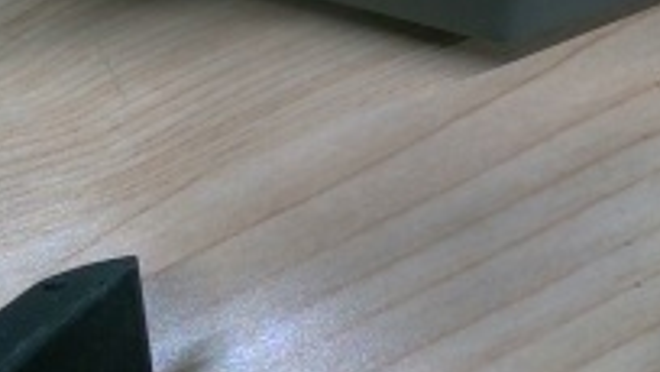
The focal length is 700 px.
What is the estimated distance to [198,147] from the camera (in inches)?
4.78

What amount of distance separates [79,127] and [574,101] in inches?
3.35

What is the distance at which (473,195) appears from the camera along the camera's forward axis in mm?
112

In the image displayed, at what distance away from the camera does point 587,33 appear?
12.8cm

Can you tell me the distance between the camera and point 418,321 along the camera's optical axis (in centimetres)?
10.1

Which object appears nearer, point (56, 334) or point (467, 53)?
point (56, 334)

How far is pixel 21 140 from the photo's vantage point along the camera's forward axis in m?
0.125

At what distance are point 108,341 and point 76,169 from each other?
5.0 centimetres

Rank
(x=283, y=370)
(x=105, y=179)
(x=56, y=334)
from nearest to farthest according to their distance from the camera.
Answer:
(x=56, y=334) < (x=283, y=370) < (x=105, y=179)

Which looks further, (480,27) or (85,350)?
(480,27)

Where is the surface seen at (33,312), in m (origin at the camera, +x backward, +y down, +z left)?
(-0.075, 0.013, 0.030)

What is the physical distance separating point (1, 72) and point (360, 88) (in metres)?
0.064

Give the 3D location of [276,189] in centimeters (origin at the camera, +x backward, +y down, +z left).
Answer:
(-11.6, 0.1, 0.8)

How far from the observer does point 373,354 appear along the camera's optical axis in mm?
99

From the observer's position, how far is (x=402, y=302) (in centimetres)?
10.3

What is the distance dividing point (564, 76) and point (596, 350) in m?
0.051

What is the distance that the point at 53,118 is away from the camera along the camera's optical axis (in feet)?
0.417

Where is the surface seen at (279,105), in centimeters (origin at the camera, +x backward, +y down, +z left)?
(-12.5, -1.4, 0.8)

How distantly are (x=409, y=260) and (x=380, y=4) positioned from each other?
0.141 ft

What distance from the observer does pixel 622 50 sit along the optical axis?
12.5cm

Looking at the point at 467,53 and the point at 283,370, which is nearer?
the point at 283,370

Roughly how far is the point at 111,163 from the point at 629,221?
0.085 metres

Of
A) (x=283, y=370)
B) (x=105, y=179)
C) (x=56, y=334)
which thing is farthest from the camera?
(x=105, y=179)
